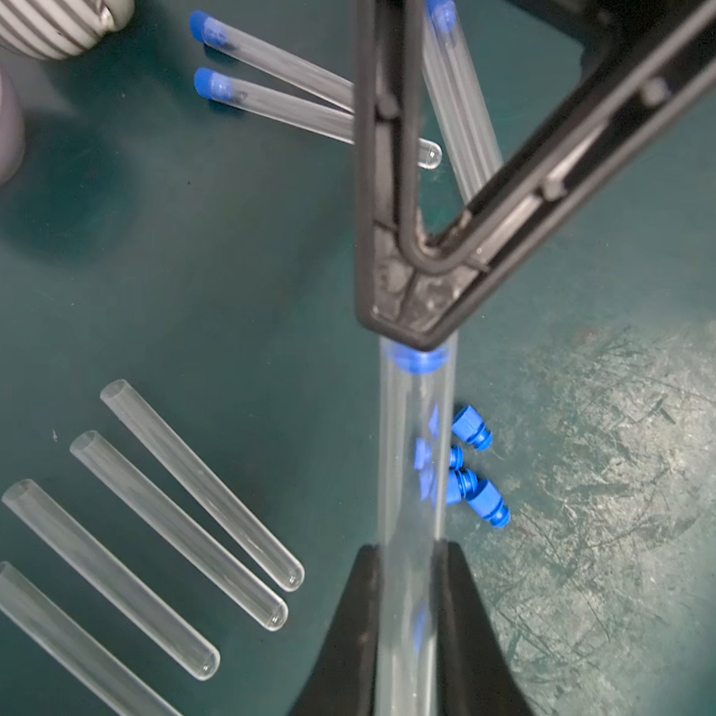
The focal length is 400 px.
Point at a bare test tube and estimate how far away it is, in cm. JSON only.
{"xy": [120, 396], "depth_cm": 23.4}
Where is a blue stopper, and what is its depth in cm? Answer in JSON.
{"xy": [470, 428], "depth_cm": 20.8}
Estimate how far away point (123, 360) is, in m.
0.237
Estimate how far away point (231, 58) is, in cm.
25.7
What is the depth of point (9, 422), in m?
0.238
